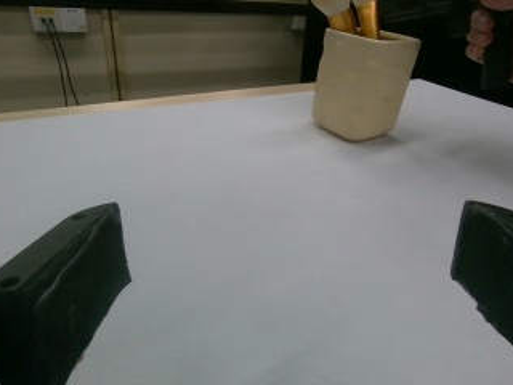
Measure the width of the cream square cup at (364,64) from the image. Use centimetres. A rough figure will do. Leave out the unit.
10
